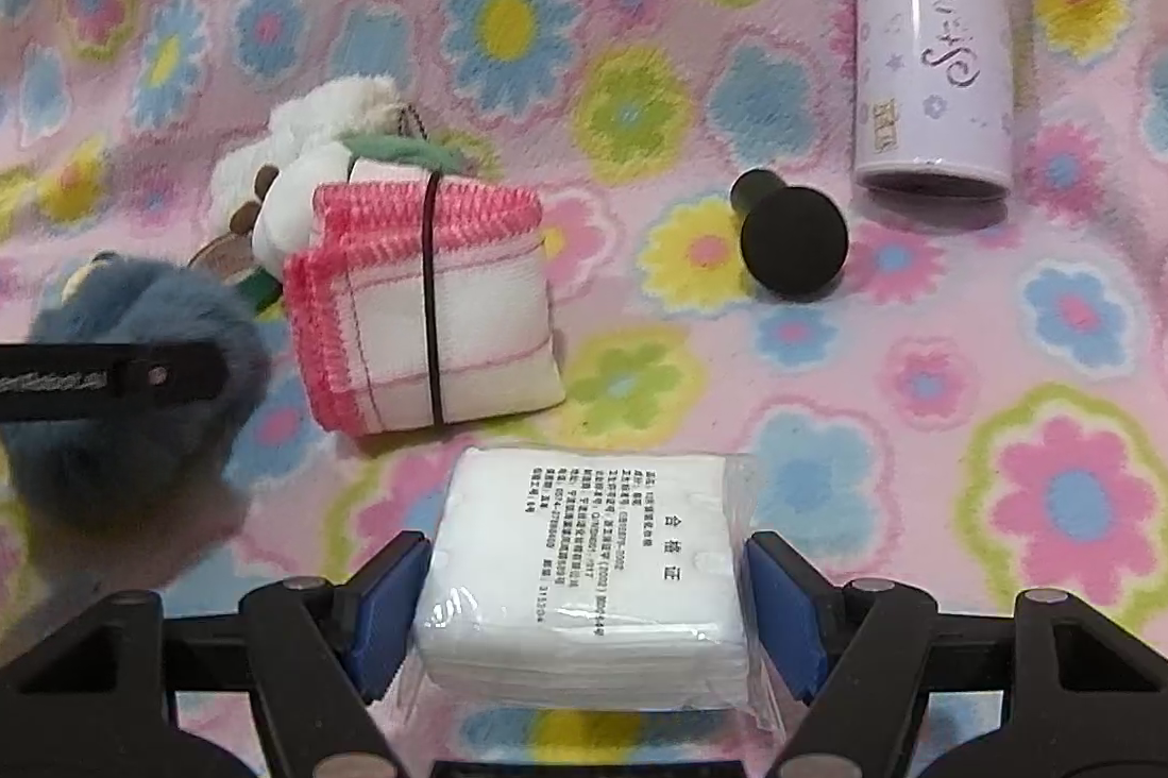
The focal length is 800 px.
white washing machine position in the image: No white washing machine in view.
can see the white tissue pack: Yes.
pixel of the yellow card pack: Can't see any yellow card pack.
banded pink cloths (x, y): 429,324
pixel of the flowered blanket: 1051,399
